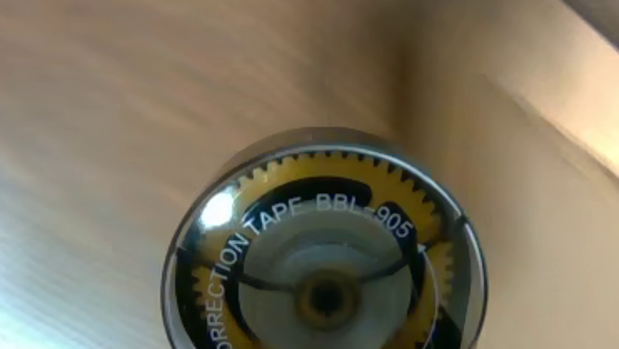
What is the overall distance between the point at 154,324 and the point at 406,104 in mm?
140

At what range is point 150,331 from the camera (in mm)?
219

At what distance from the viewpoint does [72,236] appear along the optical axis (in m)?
0.209

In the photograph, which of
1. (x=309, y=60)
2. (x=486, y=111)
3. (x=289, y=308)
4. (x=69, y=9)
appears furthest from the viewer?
(x=486, y=111)

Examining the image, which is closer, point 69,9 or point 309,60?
point 69,9

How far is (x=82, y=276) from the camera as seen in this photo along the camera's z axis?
0.211 m

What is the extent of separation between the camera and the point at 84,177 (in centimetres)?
20.9

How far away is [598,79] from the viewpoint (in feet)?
0.833

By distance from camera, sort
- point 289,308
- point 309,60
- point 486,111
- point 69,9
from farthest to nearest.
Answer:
point 486,111 > point 309,60 > point 69,9 > point 289,308

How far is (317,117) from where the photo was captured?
22.8 centimetres

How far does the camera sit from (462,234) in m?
0.077

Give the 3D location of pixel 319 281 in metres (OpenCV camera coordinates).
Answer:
(0.002, 0.015, 0.077)

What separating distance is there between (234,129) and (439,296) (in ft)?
0.509

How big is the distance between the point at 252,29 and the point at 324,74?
0.034m

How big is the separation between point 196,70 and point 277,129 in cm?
3.9

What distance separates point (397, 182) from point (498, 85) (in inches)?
7.41

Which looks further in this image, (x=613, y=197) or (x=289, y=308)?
(x=613, y=197)

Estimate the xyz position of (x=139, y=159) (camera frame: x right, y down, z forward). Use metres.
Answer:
(-0.065, -0.005, 0.213)

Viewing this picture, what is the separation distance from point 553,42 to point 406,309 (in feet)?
0.707

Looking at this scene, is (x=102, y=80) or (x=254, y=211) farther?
(x=102, y=80)

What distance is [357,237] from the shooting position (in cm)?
7.7

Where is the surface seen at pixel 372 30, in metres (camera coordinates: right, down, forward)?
(0.027, -0.059, 0.230)

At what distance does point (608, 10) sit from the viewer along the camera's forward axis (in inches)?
10.09
